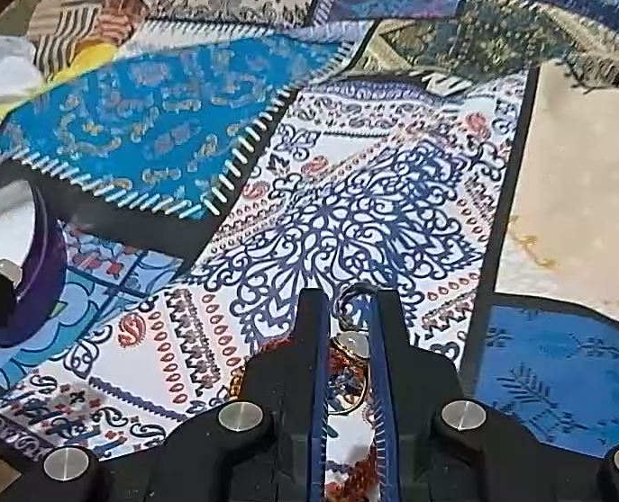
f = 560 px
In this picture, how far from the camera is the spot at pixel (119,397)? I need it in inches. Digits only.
7.9
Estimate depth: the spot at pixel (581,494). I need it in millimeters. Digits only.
67
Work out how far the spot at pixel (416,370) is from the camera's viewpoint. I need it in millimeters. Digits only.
94
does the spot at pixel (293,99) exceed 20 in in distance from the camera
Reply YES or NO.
NO.
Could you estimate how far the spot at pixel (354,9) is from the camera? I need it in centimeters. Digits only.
60.2
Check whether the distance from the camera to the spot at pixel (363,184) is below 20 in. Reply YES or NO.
YES.
